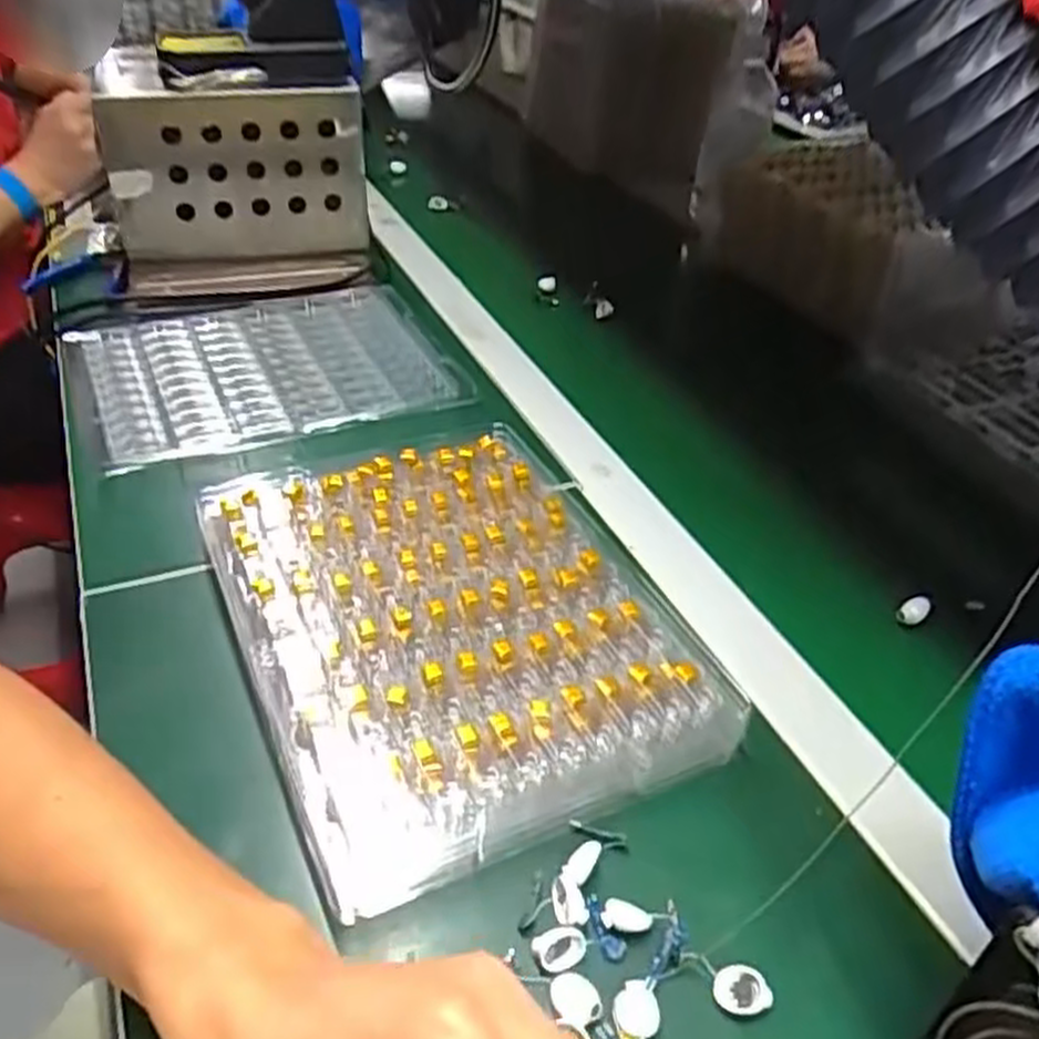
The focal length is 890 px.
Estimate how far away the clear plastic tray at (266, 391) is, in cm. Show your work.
Endpoints: (99, 428), (453, 361)
Real size ≈ 26.4 cm
Size in the image = √((453 - 99)² + (428 - 361)²) = 360 px
Depth = focal length · real size / size in the image = 890 · 26.4 / 360 = 65.3 cm
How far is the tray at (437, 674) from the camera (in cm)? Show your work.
Endpoints: (311, 862), (747, 701)
Real size ≈ 23.8 cm
Size in the image = √((747 - 311)² + (862 - 701)²) = 465 px
Depth = focal length · real size / size in the image = 890 · 23.8 / 465 = 45.6 cm
